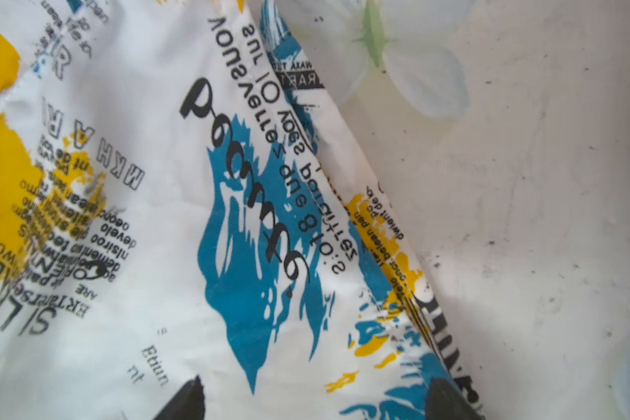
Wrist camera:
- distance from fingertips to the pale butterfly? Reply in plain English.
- That's about 0.144 m.
